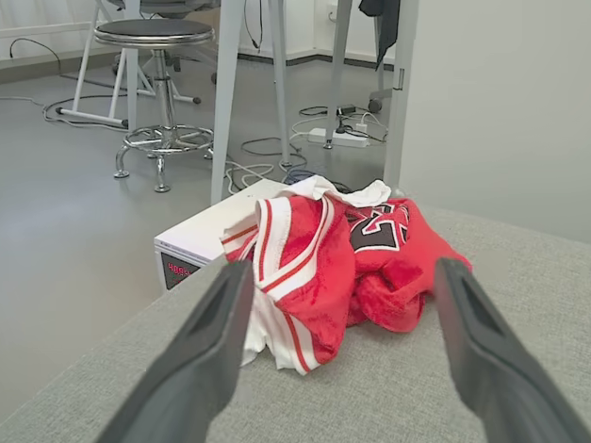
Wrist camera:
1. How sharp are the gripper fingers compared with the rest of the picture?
The gripper fingers are blurry, while the things beyond them are clearer.
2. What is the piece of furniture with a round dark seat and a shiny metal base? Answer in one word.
Stool
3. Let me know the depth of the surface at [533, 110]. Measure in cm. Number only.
65.6
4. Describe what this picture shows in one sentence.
Two dark gripper fingers point towards crumpled red and white clothing on a grey surface, with a white box beside it and a stool, table legs and cables on the floor behind.
